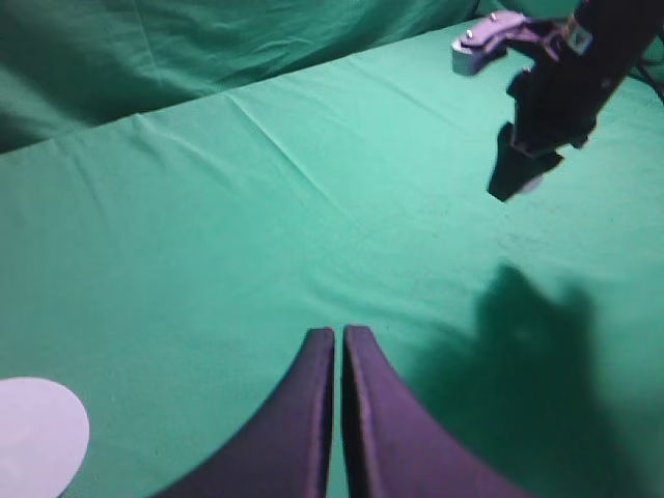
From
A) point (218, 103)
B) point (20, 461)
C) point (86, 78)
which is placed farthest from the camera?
point (218, 103)

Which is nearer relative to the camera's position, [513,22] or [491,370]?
[513,22]

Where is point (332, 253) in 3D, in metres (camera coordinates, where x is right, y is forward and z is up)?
(0.000, 0.521, -0.022)

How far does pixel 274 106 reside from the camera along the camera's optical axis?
0.73 meters

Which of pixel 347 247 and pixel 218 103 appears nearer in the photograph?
pixel 347 247

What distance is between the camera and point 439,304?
18.74 inches

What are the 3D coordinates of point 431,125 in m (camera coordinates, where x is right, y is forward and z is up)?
(0.135, 0.696, 0.145)

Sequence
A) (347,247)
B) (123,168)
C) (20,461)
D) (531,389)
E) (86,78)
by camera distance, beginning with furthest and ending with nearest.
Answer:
(86,78)
(123,168)
(347,247)
(531,389)
(20,461)

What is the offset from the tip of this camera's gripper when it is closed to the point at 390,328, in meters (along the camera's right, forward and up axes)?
(0.050, 0.335, -0.055)

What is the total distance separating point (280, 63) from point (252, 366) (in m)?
0.55

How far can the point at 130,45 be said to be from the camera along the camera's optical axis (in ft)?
2.23

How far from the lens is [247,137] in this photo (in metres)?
0.67

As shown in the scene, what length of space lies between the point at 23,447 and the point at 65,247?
21.2cm

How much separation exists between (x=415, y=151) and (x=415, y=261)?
7.58 inches

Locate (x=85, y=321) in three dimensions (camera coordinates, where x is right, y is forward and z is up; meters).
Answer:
(-0.220, 0.458, -0.080)

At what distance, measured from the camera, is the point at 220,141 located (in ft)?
2.17

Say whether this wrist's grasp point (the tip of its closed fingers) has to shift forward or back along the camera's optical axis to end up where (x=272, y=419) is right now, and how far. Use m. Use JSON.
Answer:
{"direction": "back", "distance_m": 0.042}

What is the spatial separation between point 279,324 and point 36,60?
46.0 centimetres

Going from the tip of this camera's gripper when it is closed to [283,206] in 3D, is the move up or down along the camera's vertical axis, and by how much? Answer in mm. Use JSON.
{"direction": "up", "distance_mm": 60}

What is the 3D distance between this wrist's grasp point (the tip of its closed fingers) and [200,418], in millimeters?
313

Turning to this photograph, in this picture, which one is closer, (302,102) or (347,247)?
(347,247)

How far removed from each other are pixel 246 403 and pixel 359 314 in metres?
0.13

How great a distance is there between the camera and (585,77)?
13.95 inches

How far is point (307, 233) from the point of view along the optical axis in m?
0.54

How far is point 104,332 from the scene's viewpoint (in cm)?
45.0

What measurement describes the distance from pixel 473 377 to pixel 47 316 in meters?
0.38

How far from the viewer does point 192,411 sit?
39.8 cm
